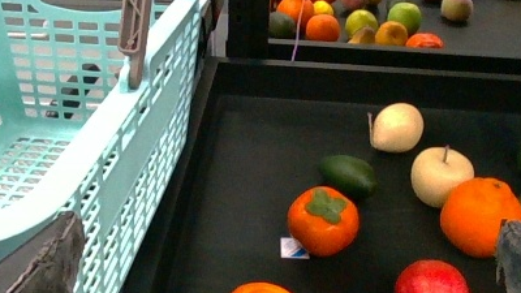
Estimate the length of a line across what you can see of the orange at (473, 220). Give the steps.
Real span ≈ 9.4 cm
Edges: (454, 242), (507, 185)
Span in the image = √((507 − 454)² + (242 − 185)²) = 78 px
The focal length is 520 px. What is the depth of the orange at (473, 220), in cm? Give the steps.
Depth = focal length × real span / span in the image = 520 × 9.4 / 78 = 62.7 cm
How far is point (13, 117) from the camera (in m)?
0.579
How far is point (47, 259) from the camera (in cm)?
8.4
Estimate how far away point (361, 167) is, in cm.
72.5
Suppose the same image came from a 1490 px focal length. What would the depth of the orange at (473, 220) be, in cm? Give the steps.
Depth = focal length × real span / span in the image = 1490 × 9.4 / 78 = 179.6 cm
